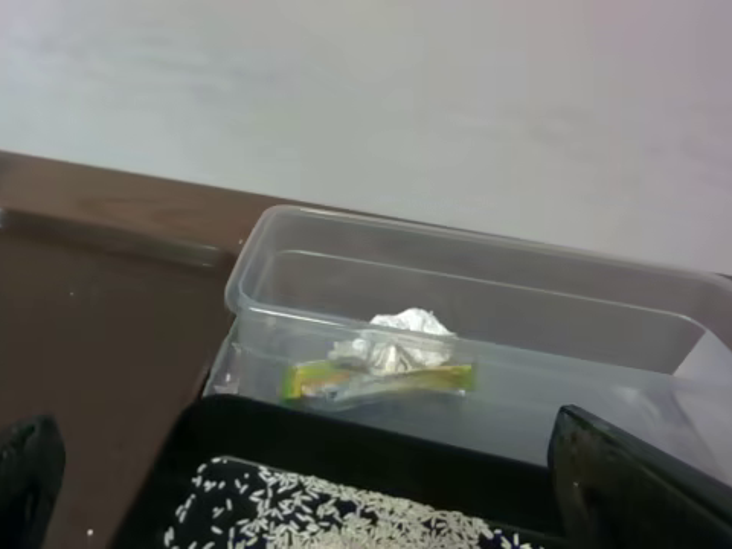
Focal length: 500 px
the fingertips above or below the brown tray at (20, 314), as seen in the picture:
below
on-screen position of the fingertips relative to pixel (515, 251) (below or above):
below
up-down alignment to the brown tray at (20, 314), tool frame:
down: 0.112 metres
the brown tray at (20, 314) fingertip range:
0.345 metres
